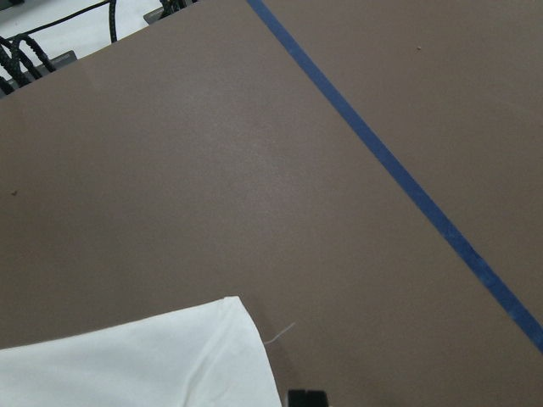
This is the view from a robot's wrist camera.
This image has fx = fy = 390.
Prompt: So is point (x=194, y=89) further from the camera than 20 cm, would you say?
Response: Yep

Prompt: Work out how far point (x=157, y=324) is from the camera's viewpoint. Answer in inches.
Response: About 8.6 in

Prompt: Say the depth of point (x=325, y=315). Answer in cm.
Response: About 21.8 cm

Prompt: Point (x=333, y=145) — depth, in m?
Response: About 0.260 m

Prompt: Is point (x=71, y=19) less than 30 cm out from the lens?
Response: Nope

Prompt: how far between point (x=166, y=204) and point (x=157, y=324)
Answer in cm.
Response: About 7.3 cm

